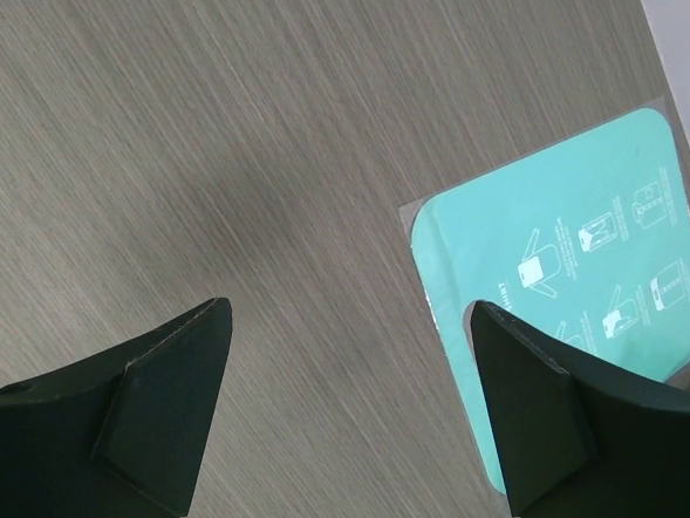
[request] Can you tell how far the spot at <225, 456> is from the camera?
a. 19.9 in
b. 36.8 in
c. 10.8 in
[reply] c.
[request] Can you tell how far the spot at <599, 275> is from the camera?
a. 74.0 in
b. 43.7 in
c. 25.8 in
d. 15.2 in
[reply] d.
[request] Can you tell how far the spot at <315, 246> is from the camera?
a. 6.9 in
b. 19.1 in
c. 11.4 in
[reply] c.
